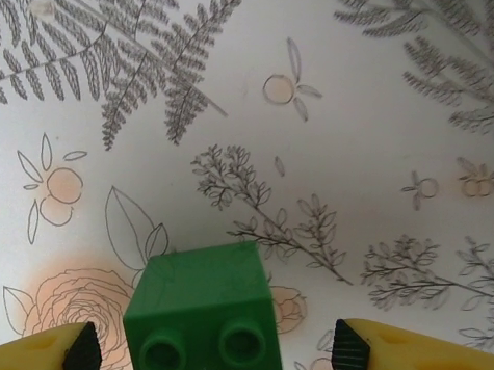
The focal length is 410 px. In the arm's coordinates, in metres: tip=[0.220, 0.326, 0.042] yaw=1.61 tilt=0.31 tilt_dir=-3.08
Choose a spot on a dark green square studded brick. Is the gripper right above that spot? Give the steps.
Dark green square studded brick: at (203, 343)
Going straight down, the gripper lands at: (217, 340)
Offset right in the image ≈ -0.004 m
Offset up in the image ≈ 0.004 m
Image right, in the arm's axes = (cos(yaw), sin(yaw)) = (cos(1.61), sin(1.61)) = (-0.039, 0.999)
Image up, in the arm's axes = (-sin(yaw), cos(yaw)) = (-0.999, -0.039)
Move = offset right × image right + offset up × image up = -0.004 × (-0.039, 0.999) + 0.004 × (-0.999, -0.039) = (-0.004, -0.004) m
New position = tip + move = (0.220, 0.326) + (-0.004, -0.004) = (0.216, 0.322) m
Length of the move = √((-0.004)² + (-0.004)²) = 0.006 m
Lined up (within 0.02 m)? 0.006 < 0.02, so yes
